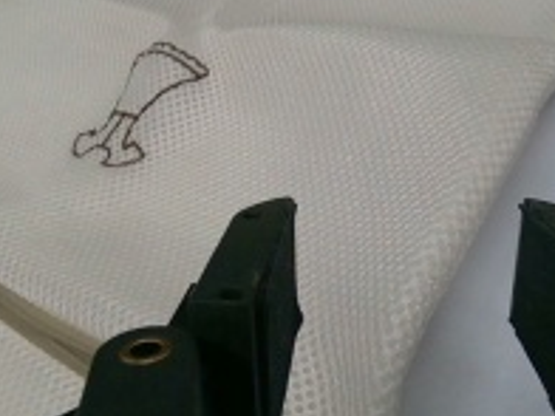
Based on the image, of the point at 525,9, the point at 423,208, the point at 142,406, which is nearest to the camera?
the point at 142,406

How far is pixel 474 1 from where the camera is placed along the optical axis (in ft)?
1.05

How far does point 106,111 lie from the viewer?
320 millimetres

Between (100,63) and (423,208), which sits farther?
(100,63)

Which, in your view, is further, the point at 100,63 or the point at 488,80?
the point at 100,63

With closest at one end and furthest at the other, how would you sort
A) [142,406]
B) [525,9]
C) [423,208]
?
[142,406]
[423,208]
[525,9]

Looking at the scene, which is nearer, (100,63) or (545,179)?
(545,179)

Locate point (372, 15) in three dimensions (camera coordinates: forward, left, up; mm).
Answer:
(333, -52, 104)

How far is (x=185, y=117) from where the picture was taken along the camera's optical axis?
0.30 m

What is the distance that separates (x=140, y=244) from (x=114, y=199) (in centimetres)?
3.2

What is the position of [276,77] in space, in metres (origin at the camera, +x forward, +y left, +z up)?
(0.291, 0.000, 0.061)

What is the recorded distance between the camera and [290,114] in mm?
277

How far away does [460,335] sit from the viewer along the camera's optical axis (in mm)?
205

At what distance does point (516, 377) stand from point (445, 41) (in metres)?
0.14

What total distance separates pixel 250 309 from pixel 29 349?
0.19 meters

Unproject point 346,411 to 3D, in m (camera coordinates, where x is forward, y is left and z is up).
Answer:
(0.183, -0.021, -0.062)

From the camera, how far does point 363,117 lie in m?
0.25

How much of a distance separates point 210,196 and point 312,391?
0.344 ft

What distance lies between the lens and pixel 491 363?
196mm

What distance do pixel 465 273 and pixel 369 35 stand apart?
116 millimetres

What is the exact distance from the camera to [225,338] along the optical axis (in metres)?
0.08

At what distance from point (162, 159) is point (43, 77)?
111mm

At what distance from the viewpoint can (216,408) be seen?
80 mm
